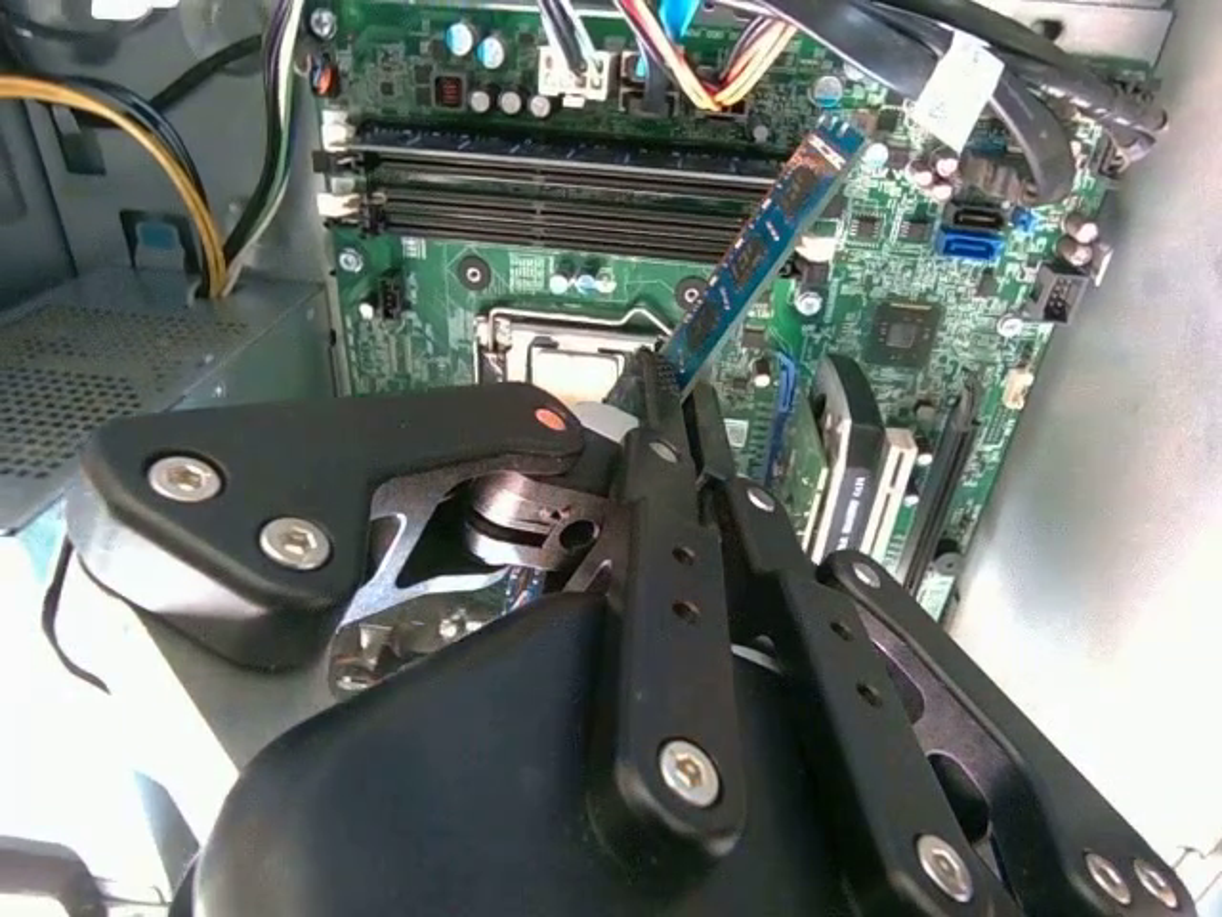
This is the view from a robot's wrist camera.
What's the minimum gripper opening that fits around the pale sticker (millimetres)?
=> 14 mm
For this image, determine the depth of the pale sticker. Answer in millimetres.
=> 155 mm
